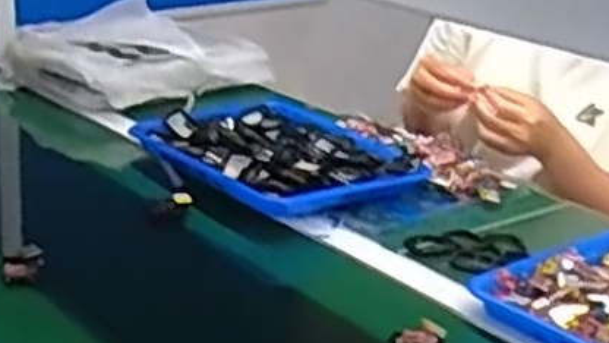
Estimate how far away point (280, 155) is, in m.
1.175
